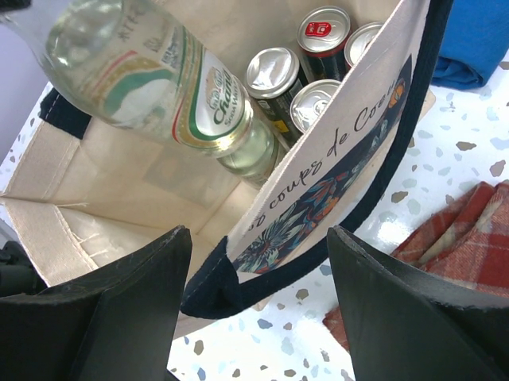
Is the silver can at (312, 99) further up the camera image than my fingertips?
Yes.
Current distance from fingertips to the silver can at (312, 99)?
16.3 centimetres.
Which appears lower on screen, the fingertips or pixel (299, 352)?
Pixel (299, 352).
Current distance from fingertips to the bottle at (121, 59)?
10.7 centimetres.
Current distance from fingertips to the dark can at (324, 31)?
23.7 centimetres.
